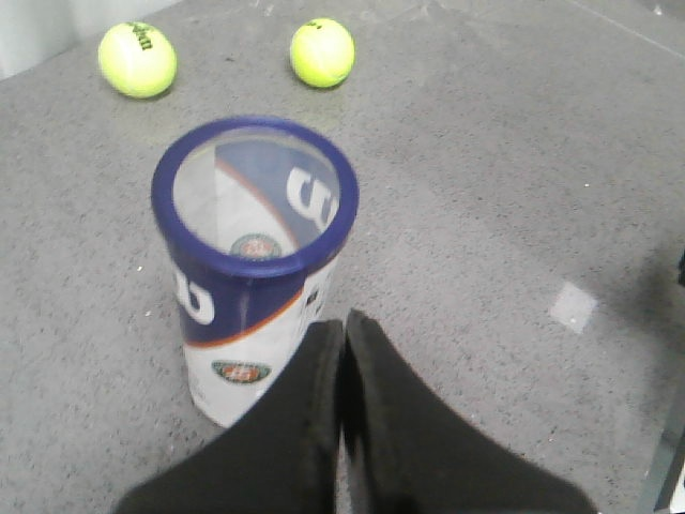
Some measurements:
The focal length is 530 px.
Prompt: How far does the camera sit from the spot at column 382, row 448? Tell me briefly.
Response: Roughly 6.6 cm from the viewpoint.

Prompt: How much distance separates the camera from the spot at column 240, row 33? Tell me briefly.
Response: About 59.7 cm.

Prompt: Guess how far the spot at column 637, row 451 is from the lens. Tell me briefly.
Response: 38.6 cm.

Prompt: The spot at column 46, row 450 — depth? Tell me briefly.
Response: 31.8 cm or so.

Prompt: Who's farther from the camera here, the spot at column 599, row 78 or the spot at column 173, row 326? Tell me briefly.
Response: My answer is the spot at column 599, row 78.

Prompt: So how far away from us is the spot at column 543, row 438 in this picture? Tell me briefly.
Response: 37.9 cm from the camera.

